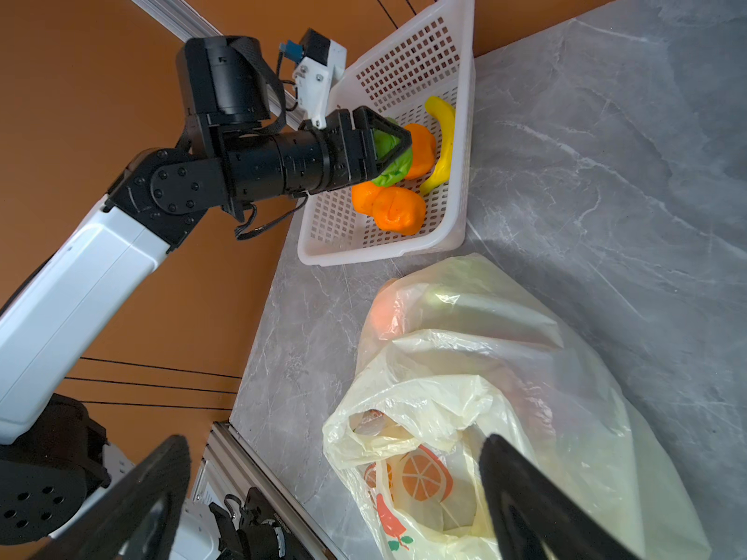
* **fingertip plane to the orange at <398, 206>:** 36.4 cm
* **lateral correction for the orange at <398, 206>:** right by 8.5 cm
